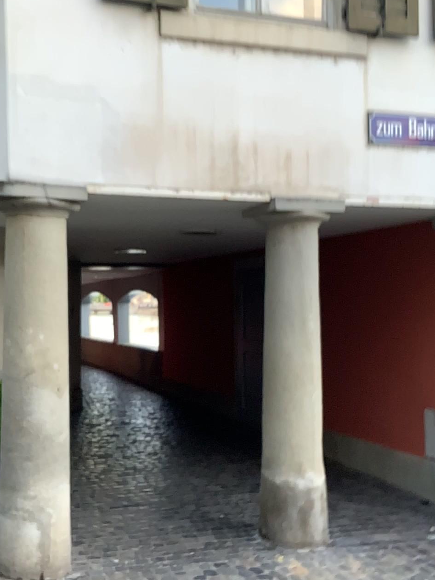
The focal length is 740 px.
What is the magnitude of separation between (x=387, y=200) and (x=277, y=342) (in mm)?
1196

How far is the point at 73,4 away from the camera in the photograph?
167 inches

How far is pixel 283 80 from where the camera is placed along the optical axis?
15.6 feet

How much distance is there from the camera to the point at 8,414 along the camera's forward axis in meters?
4.09

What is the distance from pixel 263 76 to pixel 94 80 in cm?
109

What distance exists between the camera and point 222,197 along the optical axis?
181 inches

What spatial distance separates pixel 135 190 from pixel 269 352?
4.44 ft

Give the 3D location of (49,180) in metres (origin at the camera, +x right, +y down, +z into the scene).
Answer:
(-0.93, -0.61, 4.09)

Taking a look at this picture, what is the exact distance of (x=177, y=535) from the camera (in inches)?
185

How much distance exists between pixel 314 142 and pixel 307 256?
0.73 m

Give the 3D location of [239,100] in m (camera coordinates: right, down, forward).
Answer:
(0.13, -1.16, 4.62)

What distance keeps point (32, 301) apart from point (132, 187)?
34.5 inches

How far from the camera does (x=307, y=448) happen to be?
4.75 metres

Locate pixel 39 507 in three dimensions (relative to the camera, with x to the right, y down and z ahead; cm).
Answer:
(-99, 121, 405)

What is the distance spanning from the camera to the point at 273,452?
476 cm

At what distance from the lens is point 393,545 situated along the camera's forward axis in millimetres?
4686

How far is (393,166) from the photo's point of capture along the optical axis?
502cm

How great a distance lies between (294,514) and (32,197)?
2525 millimetres
